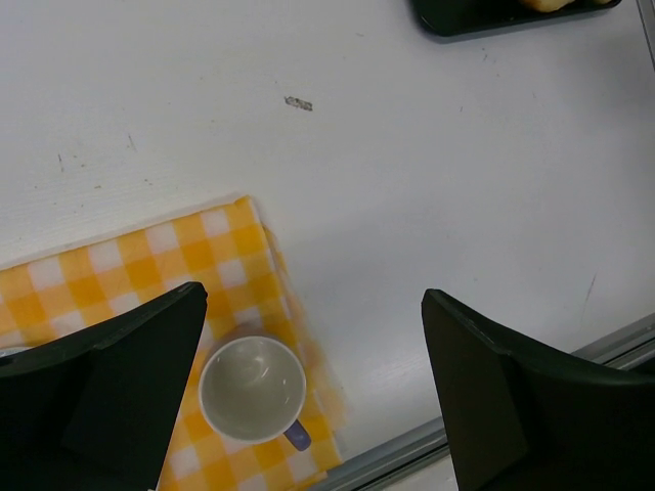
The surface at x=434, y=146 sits 48 cm from the camera.
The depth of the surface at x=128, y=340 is 9 cm.
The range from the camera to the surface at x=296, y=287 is 42 cm.
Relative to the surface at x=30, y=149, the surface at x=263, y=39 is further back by 7 cm.
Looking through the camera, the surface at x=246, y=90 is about 42 cm away.
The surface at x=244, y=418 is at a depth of 32 cm.
